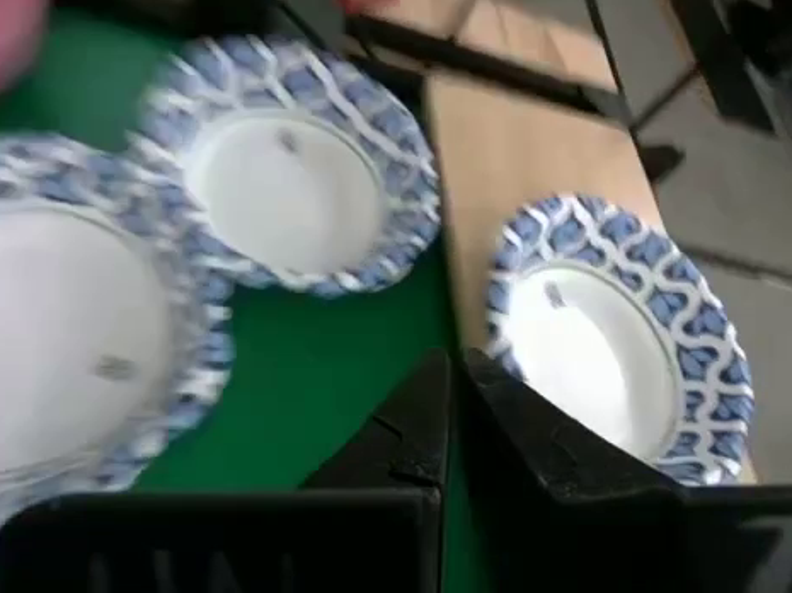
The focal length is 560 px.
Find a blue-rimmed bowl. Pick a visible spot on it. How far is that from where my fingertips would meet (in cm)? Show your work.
Where the fingertips would meet: pixel (468, 384), depth ≈ 10.9 cm
Blue-rimmed bowl: pixel (612, 331), depth ≈ 36.0 cm
Forward = object depth − fingertip depth = 36.0 − 10.9 = 25.1 cm
Right of the fingertips ≈ 11.8 cm
Down from the fingertips ≈ 0.9 cm
Distance = √(forward² + right² + down²) = √(25.1² + 11.8² + 0.9²) = 27.7 cm
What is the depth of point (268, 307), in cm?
32.3
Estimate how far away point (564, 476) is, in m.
0.061
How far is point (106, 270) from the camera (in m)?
0.280
